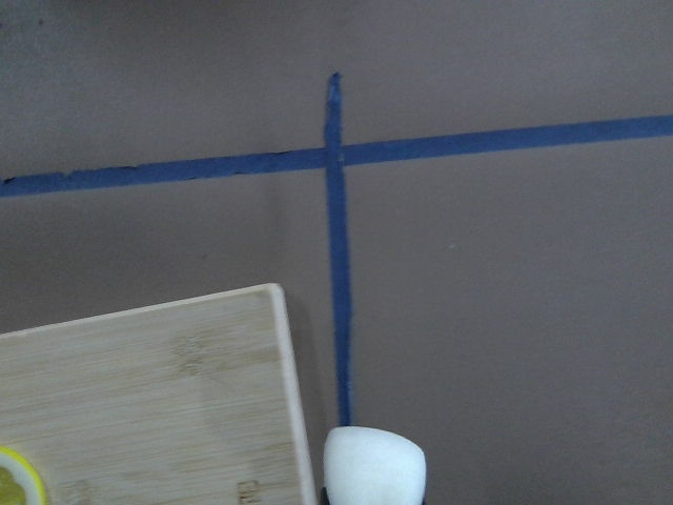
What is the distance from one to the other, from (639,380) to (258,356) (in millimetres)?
177

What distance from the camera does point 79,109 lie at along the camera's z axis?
0.791 feet

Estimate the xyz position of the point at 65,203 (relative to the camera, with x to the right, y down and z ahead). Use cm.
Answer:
(-13.3, -2.5, 24.0)

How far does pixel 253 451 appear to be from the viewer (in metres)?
0.217

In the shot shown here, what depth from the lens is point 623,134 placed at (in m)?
0.229

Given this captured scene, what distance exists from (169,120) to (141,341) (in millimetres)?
107

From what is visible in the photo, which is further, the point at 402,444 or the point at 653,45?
the point at 653,45

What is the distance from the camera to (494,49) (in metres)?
0.233

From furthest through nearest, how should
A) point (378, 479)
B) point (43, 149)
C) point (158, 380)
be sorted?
point (43, 149)
point (158, 380)
point (378, 479)

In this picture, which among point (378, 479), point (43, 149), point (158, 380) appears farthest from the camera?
point (43, 149)

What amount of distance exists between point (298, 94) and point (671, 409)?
0.231 metres

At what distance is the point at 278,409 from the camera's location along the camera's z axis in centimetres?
21.7

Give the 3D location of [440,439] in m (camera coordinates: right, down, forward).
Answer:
(0.048, 0.086, 0.230)

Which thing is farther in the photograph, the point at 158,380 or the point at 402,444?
the point at 158,380

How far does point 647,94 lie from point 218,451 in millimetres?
258

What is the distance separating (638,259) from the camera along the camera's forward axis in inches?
9.00

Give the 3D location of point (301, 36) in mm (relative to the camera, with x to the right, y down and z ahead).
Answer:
(-17, -106, 237)

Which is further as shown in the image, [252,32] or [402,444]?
[252,32]

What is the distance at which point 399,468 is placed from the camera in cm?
14.3

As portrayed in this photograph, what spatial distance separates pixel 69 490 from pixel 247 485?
8.2 cm

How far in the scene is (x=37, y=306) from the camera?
0.783 feet

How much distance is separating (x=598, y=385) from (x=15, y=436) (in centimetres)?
27.0

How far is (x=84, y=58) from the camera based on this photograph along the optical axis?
0.791ft
